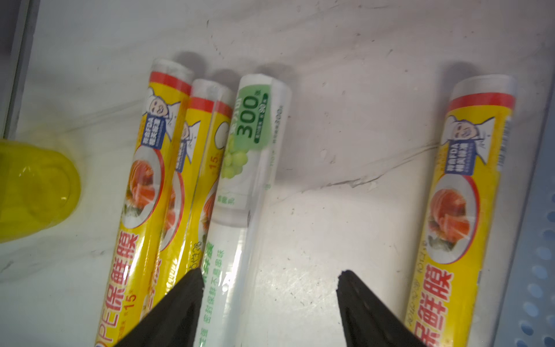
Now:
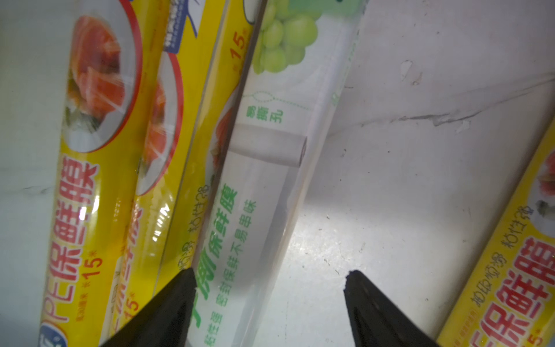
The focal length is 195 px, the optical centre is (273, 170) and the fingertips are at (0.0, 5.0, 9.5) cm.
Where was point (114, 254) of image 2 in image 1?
[143, 292]
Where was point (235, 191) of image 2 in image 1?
[213, 245]
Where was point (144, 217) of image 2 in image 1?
[162, 265]
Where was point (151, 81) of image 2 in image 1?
[168, 186]
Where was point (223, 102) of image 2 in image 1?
[206, 192]
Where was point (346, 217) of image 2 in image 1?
[302, 257]
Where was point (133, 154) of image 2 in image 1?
[158, 226]
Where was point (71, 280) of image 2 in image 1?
[117, 310]
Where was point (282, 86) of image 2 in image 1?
[232, 185]
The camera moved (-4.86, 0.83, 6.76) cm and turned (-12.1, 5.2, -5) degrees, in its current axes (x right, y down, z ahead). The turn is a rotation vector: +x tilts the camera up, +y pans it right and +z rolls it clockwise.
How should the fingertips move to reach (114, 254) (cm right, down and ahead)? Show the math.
Same point in image 1: (143, 292)
Lens distortion: small, but non-square pixels can throw off triangulation
Depth ≈ 11.3 cm
Right of the camera ≈ -9.3 cm
Down from the camera ≈ 4.6 cm
From the fingertips = (right, down, depth) - fingertips = (-9.3, 4.6, 11.3) - (0.0, 5.0, 9.5) = (-9.3, -0.4, 1.8) cm
If I closed now, would that point be between the fingertips? no
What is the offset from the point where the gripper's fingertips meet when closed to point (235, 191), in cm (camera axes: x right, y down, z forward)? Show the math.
Same point in image 1: (213, 245)
Lens distortion: small
Without the rotation = (213, 245) rotated by (12.1, -5.2, 5) degrees = (192, 196)
Parallax in x = 192 - 235 = -43 px
Pixels from centre = 192 - 273 = -81 px
Depth = (focal length · move right - pixels from centre · move ahead) / parallax = (195 · (-4.86) - (-81) · 6.76) / (-43) = (-947.7 - (-547.56)) / (-43) = -400.14 / (-43) = 9.3 cm
Right of the camera = (x - centre x) · depth / focal length = (235 - 273) · 9.3 / 195 = -1.8 cm
Down from the camera = (y - centre y) · depth / focal length = (191 - 170) · 9.3 / 195 = 1.0 cm
From the fingertips = (right, down, depth) - fingertips = (-1.8, 1.0, 9.3) - (0.0, 5.0, 9.5) = (-1.8, -4.0, -0.2) cm
If I closed now, would that point be between the fingertips? no
